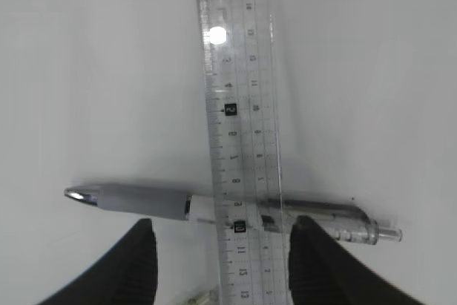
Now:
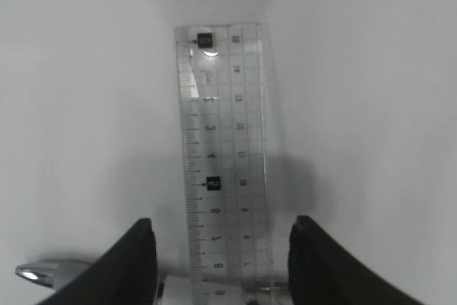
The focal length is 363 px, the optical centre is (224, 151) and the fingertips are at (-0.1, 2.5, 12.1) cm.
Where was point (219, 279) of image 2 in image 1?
[237, 193]
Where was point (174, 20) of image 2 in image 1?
out of view
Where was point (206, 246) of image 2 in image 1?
[225, 164]
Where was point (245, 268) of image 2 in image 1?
[258, 182]
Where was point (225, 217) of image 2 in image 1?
[241, 139]
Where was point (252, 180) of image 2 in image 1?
[264, 106]
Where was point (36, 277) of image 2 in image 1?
[82, 197]
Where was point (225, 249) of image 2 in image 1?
[242, 167]
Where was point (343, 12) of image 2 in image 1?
out of view
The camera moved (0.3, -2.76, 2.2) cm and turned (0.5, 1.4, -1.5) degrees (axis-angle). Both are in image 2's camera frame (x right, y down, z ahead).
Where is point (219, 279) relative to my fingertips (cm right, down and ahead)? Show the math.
Match in image 1: (237, 193)
Lens distortion: small
Without the rotation = (237, 193) rotated by (-0.5, -1.4, 1.5) degrees = (227, 196)
Disparity in y = 196 − 279 = -83 px
Pixels from centre = 196 − 151 = 45 px
Depth = (focal length × move down − pixels from centre × move ahead) ÷ disparity = (363 × (-2.76) − 45 × 2.2) ÷ (-83) = (-1001.88 − 99) ÷ (-83) = -1100.88 ÷ (-83) = 13.3 cm
Right of the camera = (x − centre x) × depth ÷ focal length = (219 − 224) × 13.3 ÷ 363 = -0.2 cm
Down from the camera = (y − centre y) × depth ÷ focal length = (279 − 151) × 13.3 ÷ 363 = 4.7 cm
From the fingertips = (right, down, depth) − fingertips = (-0.2, 4.7, 13.3) − (-0.1, 2.5, 12.1) = (-0.1, 2.2, 1.2) cm
Would closing now pinch that exact spot? no
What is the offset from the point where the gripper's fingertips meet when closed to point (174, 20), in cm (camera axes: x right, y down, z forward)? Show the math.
Match in image 1: out of view, so can't triangulate
Depth by eye ≈ 12.5 cm
Right of the camera = (x − centre x) × depth ÷ focal length = (174 − 224) × 12.5 ÷ 363 = -1.7 cm
Down from the camera = (y − centre y) × depth ÷ focal length = (20 − 151) × 12.5 ÷ 363 = -4.5 cm
From the fingertips = (right, down, depth) − fingertips = (-1.7, -4.5, 12.5) − (-0.1, 2.5, 12.1) = (-1.6, -7.0, 0.4) cm
Would closing now pinch that exact spot? no
